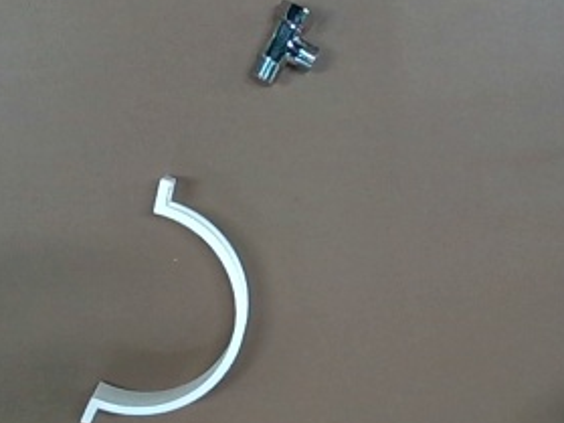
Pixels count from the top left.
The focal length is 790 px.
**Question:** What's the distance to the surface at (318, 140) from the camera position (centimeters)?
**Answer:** 56.8 cm

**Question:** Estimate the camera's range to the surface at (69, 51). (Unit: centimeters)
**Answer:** 56.3 cm

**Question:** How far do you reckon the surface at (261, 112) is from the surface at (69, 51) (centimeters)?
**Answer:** 14.6 cm

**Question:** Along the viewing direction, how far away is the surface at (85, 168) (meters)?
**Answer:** 0.577 m

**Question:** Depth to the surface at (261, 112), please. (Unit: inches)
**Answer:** 22.3 in

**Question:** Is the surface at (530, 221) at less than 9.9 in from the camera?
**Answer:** nope

